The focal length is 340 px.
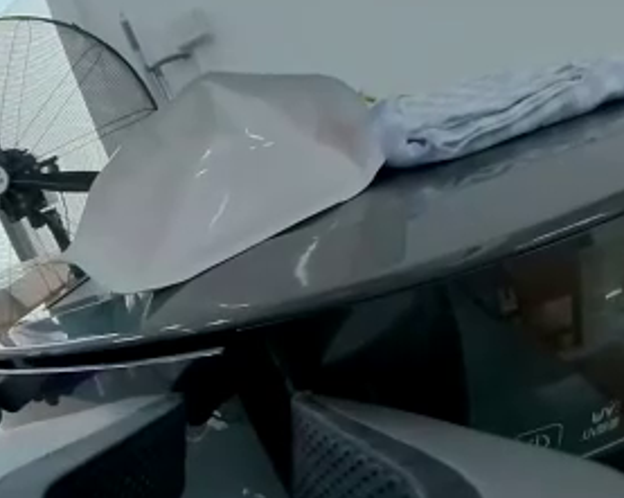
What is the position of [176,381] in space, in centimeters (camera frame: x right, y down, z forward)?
(-4.2, 4.4, 10.1)

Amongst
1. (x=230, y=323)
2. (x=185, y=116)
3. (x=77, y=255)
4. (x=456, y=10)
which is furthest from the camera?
(x=456, y=10)

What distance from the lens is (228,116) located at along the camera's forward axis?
15.9 centimetres

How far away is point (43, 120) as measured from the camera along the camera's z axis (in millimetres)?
605

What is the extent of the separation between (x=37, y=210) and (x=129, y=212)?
0.751 meters

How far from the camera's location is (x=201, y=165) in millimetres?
153

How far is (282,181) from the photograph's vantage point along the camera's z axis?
17.1 centimetres

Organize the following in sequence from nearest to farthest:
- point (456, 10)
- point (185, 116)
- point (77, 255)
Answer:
point (77, 255) < point (185, 116) < point (456, 10)

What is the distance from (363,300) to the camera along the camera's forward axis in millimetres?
99

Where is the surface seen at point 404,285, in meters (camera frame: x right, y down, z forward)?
(0.026, 0.010, 0.098)

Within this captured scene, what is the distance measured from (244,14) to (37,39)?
50.4 cm

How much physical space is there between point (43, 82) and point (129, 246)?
0.795 metres

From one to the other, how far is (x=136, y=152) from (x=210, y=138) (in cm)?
3.7

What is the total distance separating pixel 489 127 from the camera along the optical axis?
17.4 centimetres

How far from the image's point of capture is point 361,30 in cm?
70.7

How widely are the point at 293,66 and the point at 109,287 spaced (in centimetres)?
75.9

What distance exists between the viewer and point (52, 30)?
53.6cm

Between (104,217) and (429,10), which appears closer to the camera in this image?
(104,217)

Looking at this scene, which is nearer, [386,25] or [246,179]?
[246,179]

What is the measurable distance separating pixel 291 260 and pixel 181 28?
33.83 inches

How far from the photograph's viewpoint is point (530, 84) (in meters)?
0.181

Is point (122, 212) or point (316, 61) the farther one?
point (316, 61)

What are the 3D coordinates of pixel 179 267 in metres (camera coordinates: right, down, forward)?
(-0.060, 0.009, 0.146)
